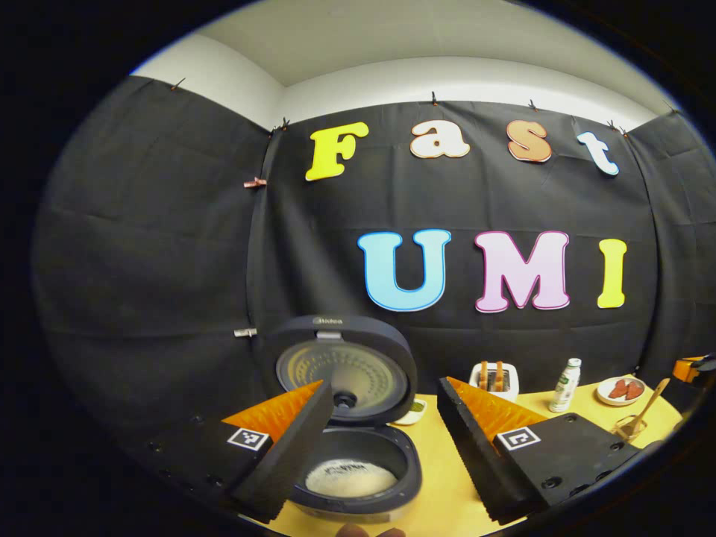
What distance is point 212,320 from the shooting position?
792 millimetres

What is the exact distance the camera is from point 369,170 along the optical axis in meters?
0.903

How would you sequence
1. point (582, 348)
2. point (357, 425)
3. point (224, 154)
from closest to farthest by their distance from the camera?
1. point (357, 425)
2. point (582, 348)
3. point (224, 154)

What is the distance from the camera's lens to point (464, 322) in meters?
0.745

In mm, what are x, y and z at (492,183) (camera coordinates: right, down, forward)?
(487, -365, 726)

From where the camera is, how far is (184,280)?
2.307ft

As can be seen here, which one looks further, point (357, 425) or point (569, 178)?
point (569, 178)

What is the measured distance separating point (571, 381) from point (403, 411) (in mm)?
499

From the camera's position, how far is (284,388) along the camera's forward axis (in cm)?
34.2

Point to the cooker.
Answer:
(356, 470)

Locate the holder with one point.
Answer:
(629,428)

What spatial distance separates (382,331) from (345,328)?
0.047 m

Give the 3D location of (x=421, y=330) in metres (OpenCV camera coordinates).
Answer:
(0.222, 0.248, 0.794)

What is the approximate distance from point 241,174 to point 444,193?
2.990 feet

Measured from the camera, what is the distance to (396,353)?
11.29 inches

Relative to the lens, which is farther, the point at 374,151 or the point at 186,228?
the point at 374,151

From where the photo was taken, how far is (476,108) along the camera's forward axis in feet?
2.417

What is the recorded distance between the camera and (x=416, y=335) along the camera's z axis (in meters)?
0.798

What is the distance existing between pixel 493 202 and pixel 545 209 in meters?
0.210
